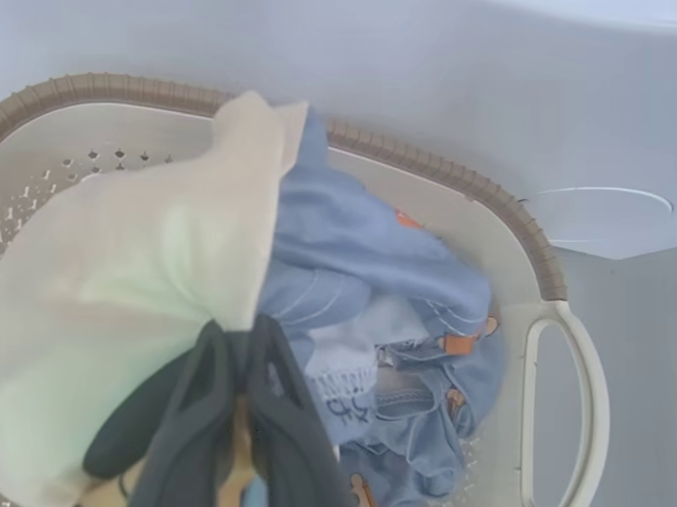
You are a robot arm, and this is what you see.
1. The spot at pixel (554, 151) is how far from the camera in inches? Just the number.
11
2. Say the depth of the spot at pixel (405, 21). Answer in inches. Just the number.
7
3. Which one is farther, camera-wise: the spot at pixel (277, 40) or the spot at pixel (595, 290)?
spot at pixel (595, 290)
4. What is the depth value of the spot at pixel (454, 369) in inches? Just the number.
10
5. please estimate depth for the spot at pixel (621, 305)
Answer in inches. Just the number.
18
